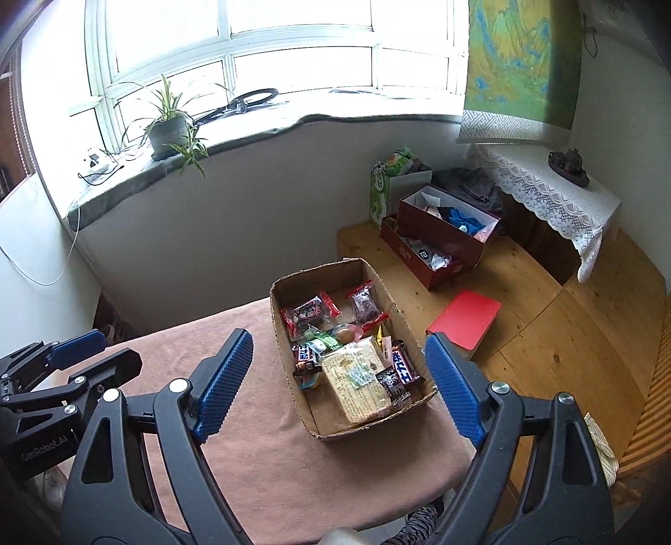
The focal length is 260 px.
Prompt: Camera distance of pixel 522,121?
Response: Depth: 94.2 centimeters.

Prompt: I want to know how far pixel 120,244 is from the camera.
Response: About 63.0 centimeters from the camera.

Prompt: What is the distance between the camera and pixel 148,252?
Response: Estimated at 70.1 centimeters.

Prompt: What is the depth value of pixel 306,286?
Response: Roughly 44.4 centimeters.

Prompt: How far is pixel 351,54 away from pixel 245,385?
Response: It comes to 170.2 centimeters.

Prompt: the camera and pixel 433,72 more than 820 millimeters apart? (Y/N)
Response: Y

